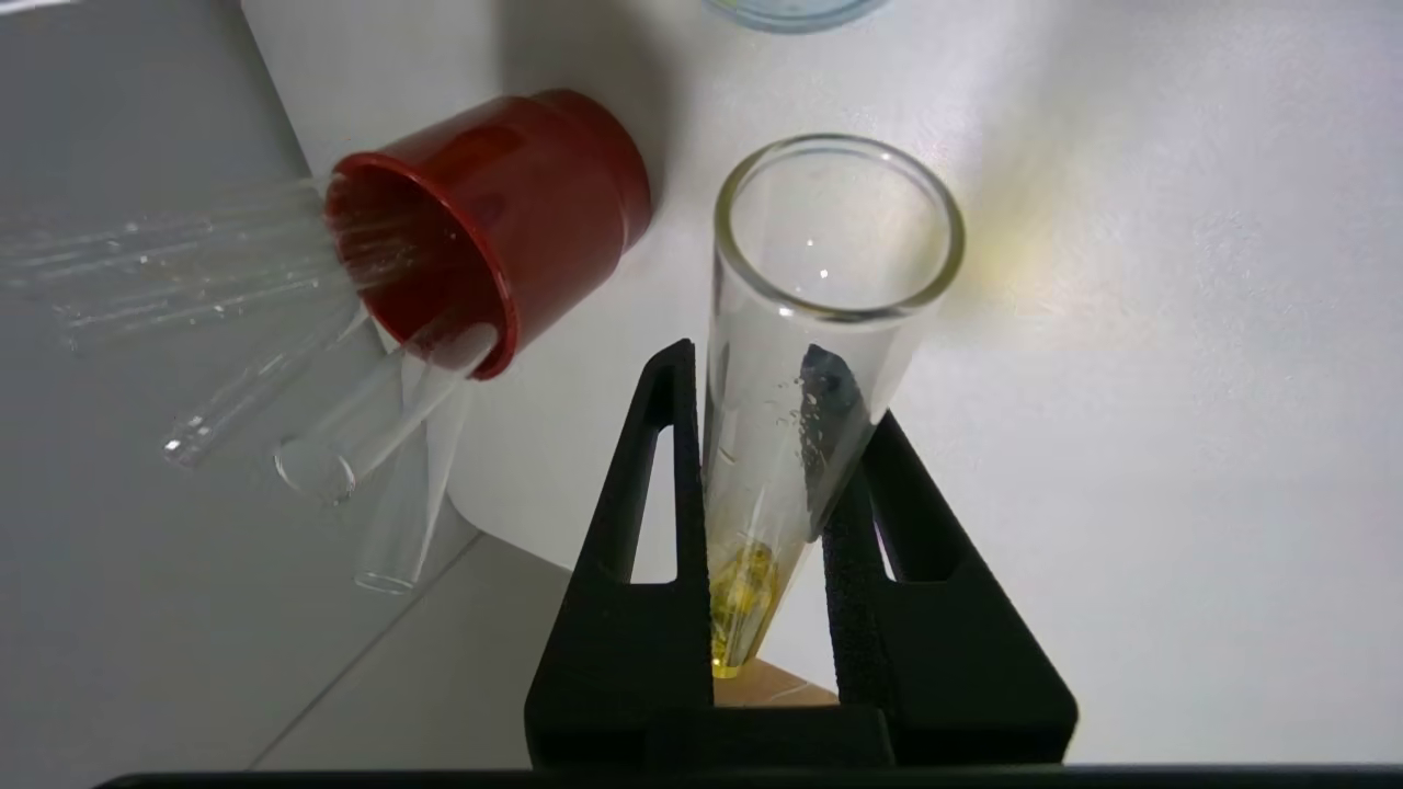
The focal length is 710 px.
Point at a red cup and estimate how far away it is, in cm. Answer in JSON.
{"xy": [513, 182], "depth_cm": 21.7}
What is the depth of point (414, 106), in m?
0.316
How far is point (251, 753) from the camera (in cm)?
45.8
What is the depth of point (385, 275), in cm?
25.2
